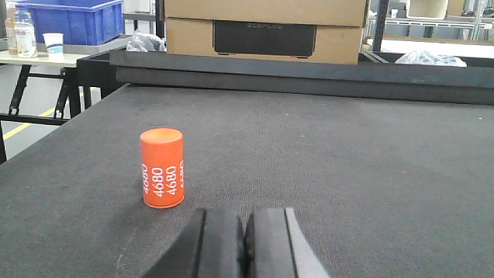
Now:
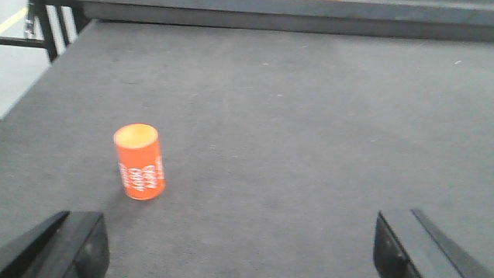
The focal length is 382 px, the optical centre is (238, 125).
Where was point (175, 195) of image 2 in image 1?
[195, 206]
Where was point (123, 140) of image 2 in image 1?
[148, 137]
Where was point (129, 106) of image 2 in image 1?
hidden
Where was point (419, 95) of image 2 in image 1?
[445, 141]
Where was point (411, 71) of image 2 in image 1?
[434, 124]
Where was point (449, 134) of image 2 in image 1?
[484, 171]
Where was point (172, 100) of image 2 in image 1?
[194, 137]
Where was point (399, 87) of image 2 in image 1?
[424, 135]
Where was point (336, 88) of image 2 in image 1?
[360, 133]
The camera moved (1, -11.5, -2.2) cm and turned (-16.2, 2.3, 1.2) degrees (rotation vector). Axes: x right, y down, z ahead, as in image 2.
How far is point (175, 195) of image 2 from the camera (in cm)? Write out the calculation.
Match in image 1: (195, 206)
Lens distortion: small
Corrected for the turn = (195, 206) rotated by (16.2, -2.3, -1.2) degrees = (181, 98)
Disparity in y = 98 - 195 = -97 px
Pixels from centre = 98 - 125 = -27 px
Depth = (focal length * move down - pixels from centre * move ahead) / disparity = (382 * (-11.5) - (-27) * (-2.2)) / (-97) = (-4393 - 59.4) / (-97) = -4452.4 / (-97) = 45.9 cm
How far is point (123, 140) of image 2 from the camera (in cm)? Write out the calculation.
Match in image 1: (148, 137)
Lens distortion: small
Corrected for the turn = (148, 137) rotated by (16.2, -2.3, -1.2) degrees = (128, 29)
Disparity in y = 29 - 140 = -111 px
Pixels from centre = 29 - 125 = -96 px
Depth = (focal length * move down - pixels from centre * move ahead) / disparity = (382 * (-11.5) - (-96) * (-2.2)) / (-111) = (-4393 - 211.2) / (-111) = -4604.2 / (-111) = 41.5 cm
